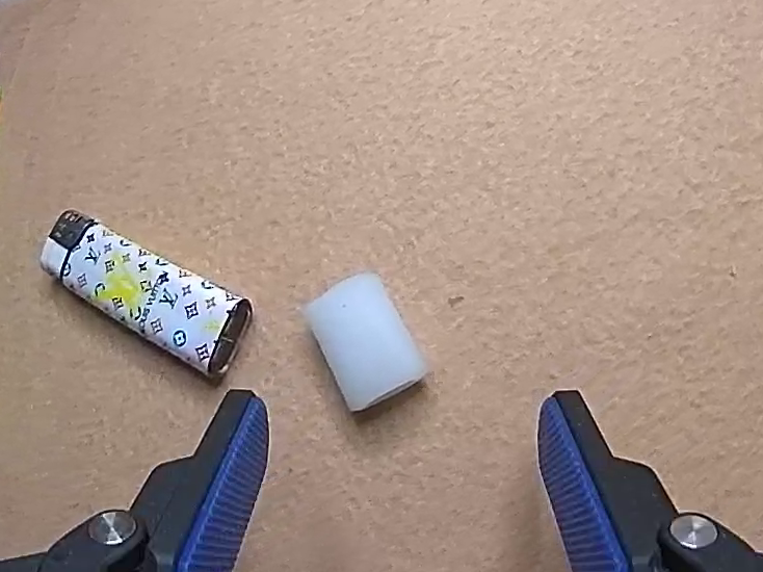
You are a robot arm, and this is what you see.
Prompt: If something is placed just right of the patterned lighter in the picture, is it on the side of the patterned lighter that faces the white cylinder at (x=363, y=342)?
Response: Yes

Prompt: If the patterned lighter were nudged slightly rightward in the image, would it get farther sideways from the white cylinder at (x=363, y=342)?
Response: No

